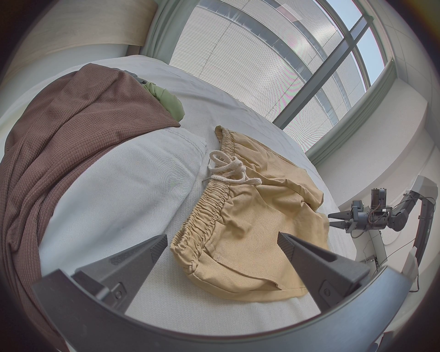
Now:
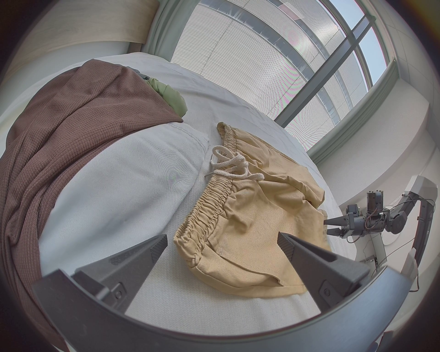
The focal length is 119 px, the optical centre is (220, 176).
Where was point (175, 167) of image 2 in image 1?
[171, 173]
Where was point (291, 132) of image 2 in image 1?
[290, 133]
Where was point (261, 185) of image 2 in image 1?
[259, 190]
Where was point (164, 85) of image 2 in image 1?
[161, 89]
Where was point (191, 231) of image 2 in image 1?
[188, 238]
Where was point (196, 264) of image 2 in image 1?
[194, 271]
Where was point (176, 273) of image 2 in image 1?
[173, 278]
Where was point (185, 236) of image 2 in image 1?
[181, 243]
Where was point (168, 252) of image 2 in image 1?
[166, 258]
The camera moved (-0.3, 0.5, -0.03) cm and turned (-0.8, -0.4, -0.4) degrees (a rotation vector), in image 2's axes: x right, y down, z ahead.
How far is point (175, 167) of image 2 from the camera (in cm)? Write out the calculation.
Match in image 1: (171, 173)
Lens distortion: small
Corrected for the turn = (171, 173) rotated by (0.8, 0.4, 0.4) degrees = (172, 171)
Disparity in y = 171 − 167 = 4 px, too small to triangulate
Depth ≈ 13.7 cm
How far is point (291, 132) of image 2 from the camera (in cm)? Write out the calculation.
Match in image 1: (290, 133)
Lens distortion: too large to triangulate
Depth ≈ 134.3 cm
